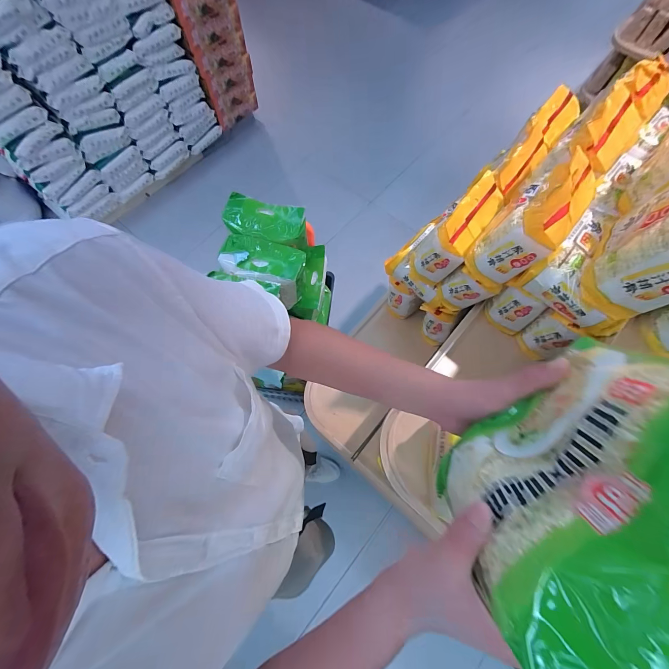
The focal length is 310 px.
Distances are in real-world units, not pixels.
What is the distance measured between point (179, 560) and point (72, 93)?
1864 millimetres

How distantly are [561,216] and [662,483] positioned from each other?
47.2 cm

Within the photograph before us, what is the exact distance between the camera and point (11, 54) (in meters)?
1.093

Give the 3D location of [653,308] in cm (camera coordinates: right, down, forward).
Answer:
(48.1, -3.9, 46.9)

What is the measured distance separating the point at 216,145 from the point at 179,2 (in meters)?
0.724

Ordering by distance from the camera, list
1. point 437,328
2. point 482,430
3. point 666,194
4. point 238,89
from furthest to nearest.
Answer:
point 238,89 > point 437,328 > point 666,194 > point 482,430

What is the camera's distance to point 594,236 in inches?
21.90

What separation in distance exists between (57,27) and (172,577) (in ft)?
6.020

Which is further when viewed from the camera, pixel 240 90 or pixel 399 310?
pixel 240 90

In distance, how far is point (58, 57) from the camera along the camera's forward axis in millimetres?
1196

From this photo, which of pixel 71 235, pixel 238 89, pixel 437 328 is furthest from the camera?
pixel 238 89

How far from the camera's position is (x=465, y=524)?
22.2 cm

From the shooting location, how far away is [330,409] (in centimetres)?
94.7

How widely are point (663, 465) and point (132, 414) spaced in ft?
1.028

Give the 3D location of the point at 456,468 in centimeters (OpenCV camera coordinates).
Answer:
(11.5, 12.6, 29.3)

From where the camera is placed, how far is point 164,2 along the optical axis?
1339 mm

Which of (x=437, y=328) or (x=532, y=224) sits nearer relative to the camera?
(x=532, y=224)

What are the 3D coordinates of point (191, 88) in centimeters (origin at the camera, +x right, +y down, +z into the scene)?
(-76.3, -131.3, 166.1)

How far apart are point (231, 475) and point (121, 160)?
198.5cm

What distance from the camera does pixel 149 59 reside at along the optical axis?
4.761ft

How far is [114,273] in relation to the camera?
0.764 feet

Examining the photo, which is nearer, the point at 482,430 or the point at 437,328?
the point at 482,430

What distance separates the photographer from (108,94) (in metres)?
1.411
